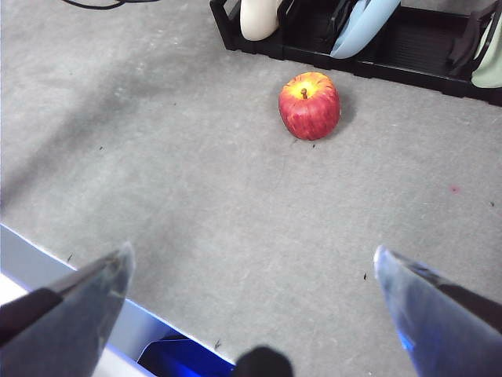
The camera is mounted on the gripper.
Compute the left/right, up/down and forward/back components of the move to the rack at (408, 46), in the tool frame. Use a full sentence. In the gripper's frame, the offset from the fingertips to the rack at (408, 46) is 196 mm to the right, 75 mm up and 377 mm forward.
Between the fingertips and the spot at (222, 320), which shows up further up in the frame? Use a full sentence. In the frame, the fingertips appear further up.
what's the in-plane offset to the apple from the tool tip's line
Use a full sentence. Lining the jaws up with the apple requires a translation of 58 mm to the right and 16 mm up.
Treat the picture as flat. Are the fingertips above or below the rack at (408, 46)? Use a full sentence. In the picture, the fingertips are below the rack at (408, 46).
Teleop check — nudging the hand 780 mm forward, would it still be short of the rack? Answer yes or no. No
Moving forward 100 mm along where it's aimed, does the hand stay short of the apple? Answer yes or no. Yes
